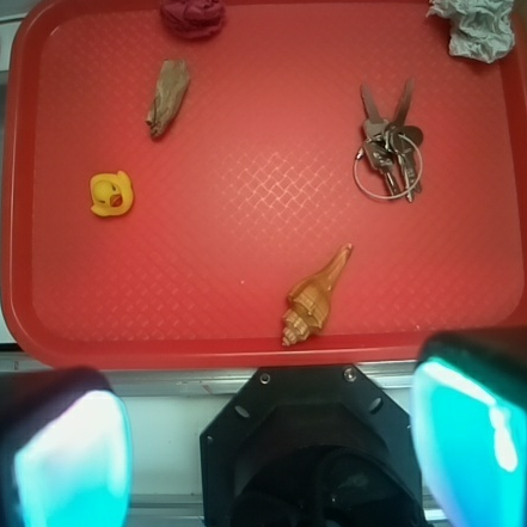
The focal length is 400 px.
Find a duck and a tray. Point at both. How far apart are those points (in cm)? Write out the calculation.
Duck: pixel (111, 192), depth ~ 28.1 cm
Tray: pixel (247, 209), depth ~ 29.7 cm
Offset across the image ~ 9.8 cm
Depth offset = 29.7 - 28.1 = 1.6 cm
Distance = sqrt(offset across the image**2 + depth offset**2) = sqrt(9.8**2 + 1.6**2) = 9.9 cm
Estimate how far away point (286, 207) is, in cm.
29.8
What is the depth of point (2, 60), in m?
0.31
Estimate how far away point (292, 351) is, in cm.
27.4
